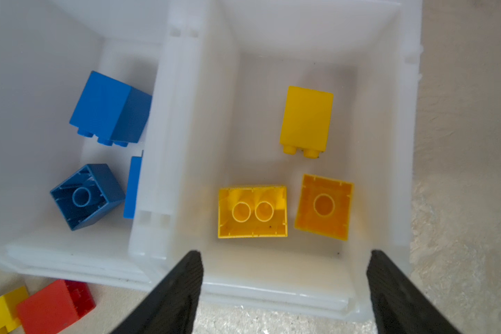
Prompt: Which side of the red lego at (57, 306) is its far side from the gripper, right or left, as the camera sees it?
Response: left

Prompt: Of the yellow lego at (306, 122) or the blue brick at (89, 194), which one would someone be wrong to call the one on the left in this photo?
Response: the yellow lego

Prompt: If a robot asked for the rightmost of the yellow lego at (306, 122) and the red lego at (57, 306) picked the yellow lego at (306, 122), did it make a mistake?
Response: no

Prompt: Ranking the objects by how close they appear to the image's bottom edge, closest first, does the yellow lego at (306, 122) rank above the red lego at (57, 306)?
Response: no

